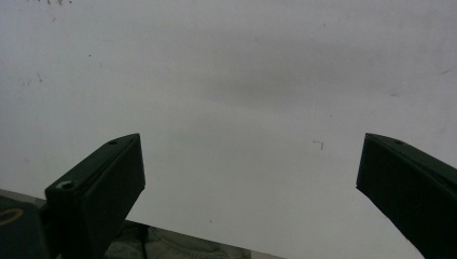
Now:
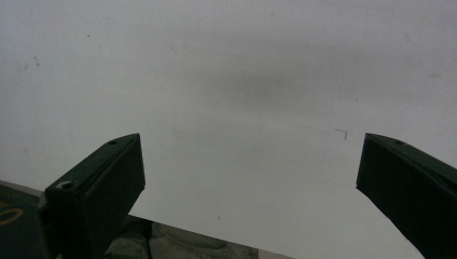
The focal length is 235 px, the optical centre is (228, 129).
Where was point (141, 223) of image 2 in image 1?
[137, 228]
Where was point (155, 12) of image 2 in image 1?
[151, 35]
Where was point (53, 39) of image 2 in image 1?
[55, 57]
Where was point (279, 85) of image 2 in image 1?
[263, 101]
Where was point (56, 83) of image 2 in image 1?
[58, 98]
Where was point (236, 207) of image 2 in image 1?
[226, 211]
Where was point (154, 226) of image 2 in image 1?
[151, 230]
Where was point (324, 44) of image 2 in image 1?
[301, 65]
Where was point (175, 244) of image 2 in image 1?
[170, 247]
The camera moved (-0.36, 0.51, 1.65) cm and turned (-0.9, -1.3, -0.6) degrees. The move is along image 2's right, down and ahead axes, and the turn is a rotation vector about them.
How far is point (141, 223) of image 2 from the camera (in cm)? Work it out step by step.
In image 1: (137, 228)
Lens distortion: small
With the camera's turn undone = (137, 228) rotated by (0.9, 1.3, 0.6) degrees = (143, 222)
Disparity in x = 143 - 141 = 2 px, too small to triangulate
Depth: about 33.5 cm
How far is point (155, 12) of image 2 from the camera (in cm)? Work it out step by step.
In image 1: (151, 35)
Lens distortion: small
With the camera's turn undone = (151, 35) rotated by (0.9, 1.3, 0.6) degrees = (157, 31)
Disparity in y = 31 - 12 = 19 px
Pixels from centre = 31 - 129 = -98 px
Depth = (focal length * move down - pixels from centre * move ahead) / disparity = (235 * 0.51 - (-98) * 1.65) / 19 = (119.85 - (-161.7)) / 19 = 281.55 / 19 = 14.8 cm
